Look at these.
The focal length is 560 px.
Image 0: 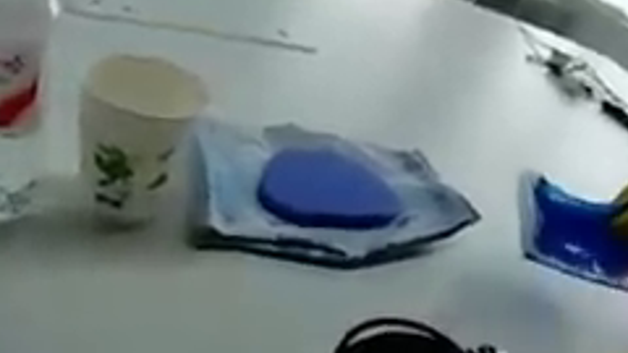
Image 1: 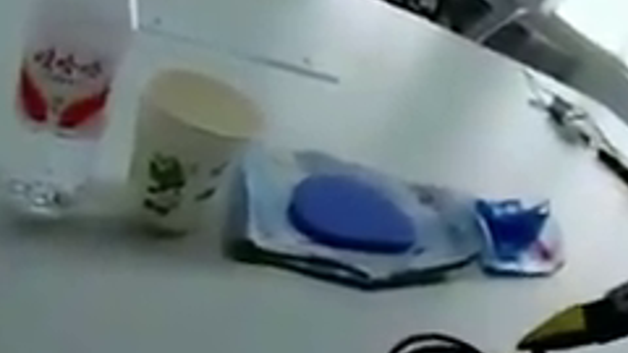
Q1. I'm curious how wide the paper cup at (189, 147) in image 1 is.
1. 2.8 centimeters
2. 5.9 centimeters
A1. 2. 5.9 centimeters

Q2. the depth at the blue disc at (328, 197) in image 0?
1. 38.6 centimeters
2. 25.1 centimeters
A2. 1. 38.6 centimeters

